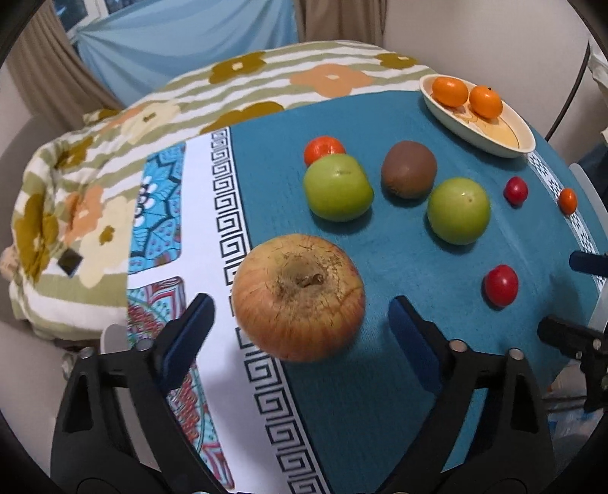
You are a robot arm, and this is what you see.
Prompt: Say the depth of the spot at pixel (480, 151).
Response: 22.0 cm

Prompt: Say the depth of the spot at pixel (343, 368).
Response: 13.2 cm

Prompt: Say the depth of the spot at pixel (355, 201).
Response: 15.7 cm

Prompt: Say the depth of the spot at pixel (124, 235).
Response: 43.6 cm

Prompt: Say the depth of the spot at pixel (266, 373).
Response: 13.4 cm

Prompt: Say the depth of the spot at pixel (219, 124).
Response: 60.0 cm

